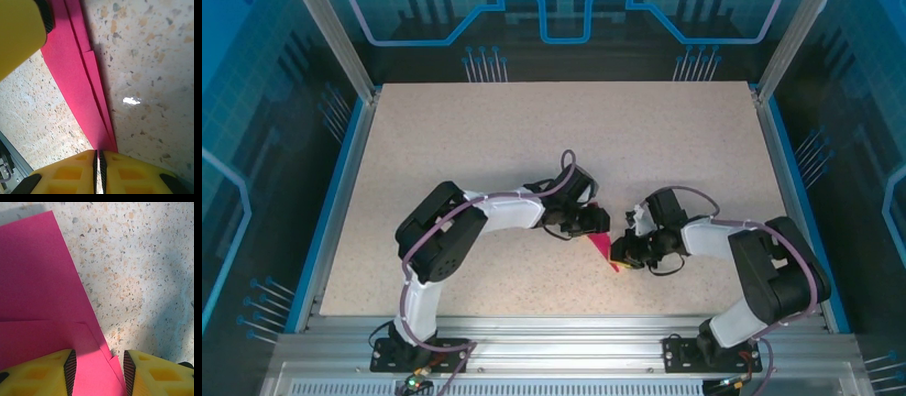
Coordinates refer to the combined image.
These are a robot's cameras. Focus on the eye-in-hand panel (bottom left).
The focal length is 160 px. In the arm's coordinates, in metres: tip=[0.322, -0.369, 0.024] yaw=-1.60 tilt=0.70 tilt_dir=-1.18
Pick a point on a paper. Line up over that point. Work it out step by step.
Paper: at (21, 282)
Going straight down, the gripper lands at: (90, 349)
Gap right in the picture ≈ -0.036 m
Gap up in the picture ≈ 0.045 m
Picture right, in the arm's axes = (cos(yaw), sin(yaw)) = (cos(-1.60), sin(-1.60)) = (-0.029, -1.000)
Picture up, in the arm's axes = (-sin(yaw), cos(yaw)) = (1.000, -0.029)
Move = gap right × picture right + gap up × picture up = -0.036 × (-0.029, -1.000) + 0.045 × (1.000, -0.029) = (0.046, 0.035) m
Target = tip + move = (0.322, -0.369) + (0.046, 0.035) = (0.368, -0.334) m
Length of the move = √(0.046² + 0.035²) = 0.058 m
Lined up before the move (within 0.02 m)? 0.058 ≥ 0.02, so no
